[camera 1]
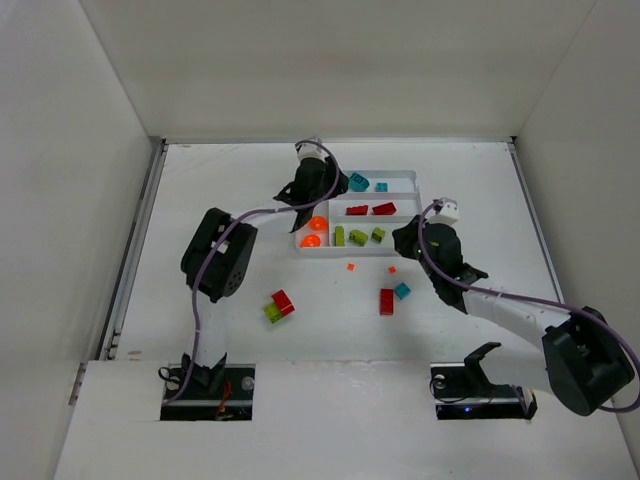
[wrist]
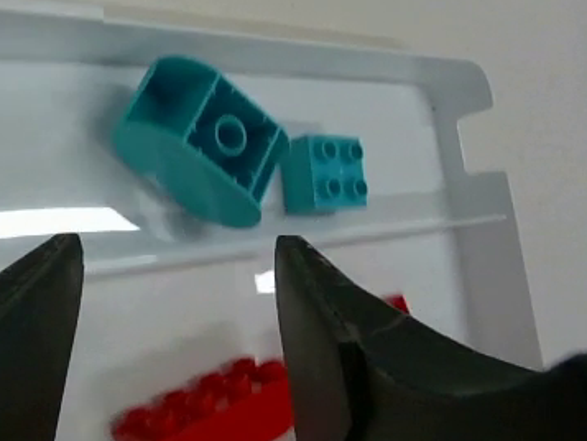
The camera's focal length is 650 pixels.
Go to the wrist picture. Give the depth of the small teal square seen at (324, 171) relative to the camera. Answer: about 10.8 inches
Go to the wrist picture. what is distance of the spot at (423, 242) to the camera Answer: about 13.4 inches
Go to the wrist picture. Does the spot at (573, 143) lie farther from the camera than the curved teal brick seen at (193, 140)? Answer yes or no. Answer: yes
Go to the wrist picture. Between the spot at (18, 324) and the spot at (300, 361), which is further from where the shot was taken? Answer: the spot at (300, 361)
